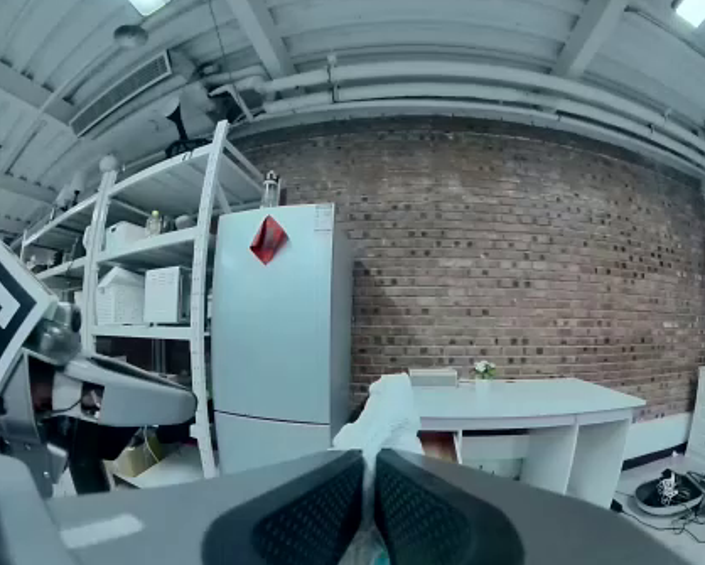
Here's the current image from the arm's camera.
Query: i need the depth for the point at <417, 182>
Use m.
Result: 1.570 m
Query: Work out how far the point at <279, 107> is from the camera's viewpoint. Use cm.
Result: 158.5 cm
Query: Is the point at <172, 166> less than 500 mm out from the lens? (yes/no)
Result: no
